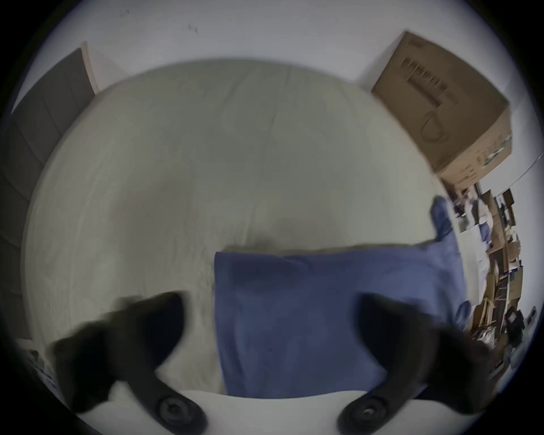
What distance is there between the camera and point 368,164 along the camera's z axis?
25.9 cm

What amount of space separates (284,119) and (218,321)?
31.5cm

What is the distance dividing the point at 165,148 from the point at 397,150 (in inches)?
20.58

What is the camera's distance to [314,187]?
8.13 inches

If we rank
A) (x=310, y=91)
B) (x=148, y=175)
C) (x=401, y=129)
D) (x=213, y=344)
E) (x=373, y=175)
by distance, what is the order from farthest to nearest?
(x=401, y=129) > (x=310, y=91) > (x=373, y=175) > (x=148, y=175) > (x=213, y=344)

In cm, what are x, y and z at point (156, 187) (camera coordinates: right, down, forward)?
(-14.4, -3.8, 16.4)

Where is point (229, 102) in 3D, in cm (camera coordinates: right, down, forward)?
(-8.4, -22.4, 25.4)

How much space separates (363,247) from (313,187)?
0.345 feet

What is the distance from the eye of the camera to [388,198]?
23.6cm

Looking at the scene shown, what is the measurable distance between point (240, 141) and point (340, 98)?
392 millimetres

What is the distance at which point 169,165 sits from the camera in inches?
7.05

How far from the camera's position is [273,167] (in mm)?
207

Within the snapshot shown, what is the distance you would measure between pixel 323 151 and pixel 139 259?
0.973 feet

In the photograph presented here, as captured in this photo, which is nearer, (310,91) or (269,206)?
(269,206)

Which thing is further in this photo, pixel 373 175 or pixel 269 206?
pixel 373 175

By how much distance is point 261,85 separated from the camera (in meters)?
0.306

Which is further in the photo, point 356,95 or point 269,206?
point 356,95

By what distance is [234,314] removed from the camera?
0.129 metres

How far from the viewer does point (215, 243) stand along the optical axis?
0.509 feet

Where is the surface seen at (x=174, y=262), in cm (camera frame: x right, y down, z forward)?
(-9.8, 4.4, 13.9)

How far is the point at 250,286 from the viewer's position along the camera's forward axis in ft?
0.454

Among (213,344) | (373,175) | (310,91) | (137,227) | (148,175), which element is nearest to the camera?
(213,344)

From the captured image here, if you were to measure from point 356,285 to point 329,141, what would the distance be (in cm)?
23.7
